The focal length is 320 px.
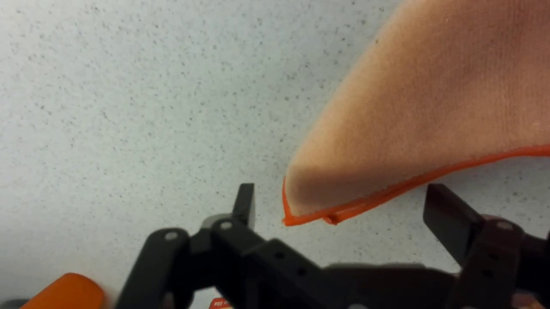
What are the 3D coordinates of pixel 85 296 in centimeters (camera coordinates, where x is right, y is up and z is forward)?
(-20.4, -15.2, 33.7)

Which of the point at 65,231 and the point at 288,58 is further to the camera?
the point at 65,231

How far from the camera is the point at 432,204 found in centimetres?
15.1

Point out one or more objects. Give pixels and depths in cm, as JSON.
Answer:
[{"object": "towel", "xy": [442, 94], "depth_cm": 15.6}]

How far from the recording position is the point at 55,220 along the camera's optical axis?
303mm

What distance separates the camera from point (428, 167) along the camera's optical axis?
17.5cm

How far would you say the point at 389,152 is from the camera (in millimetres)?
174

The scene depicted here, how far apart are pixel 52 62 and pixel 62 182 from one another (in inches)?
4.42

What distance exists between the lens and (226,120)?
0.204 metres

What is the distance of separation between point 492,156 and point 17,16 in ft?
0.946

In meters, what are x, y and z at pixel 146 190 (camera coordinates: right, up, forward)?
(-0.105, -0.029, 0.256)

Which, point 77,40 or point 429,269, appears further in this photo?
point 77,40

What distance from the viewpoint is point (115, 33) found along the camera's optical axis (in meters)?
0.186

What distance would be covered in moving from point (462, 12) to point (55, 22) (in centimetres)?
22.2

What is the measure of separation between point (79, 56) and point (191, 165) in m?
0.099

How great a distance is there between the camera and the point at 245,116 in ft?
0.656

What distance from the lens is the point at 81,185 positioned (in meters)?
0.267

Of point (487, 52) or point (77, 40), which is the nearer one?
point (487, 52)
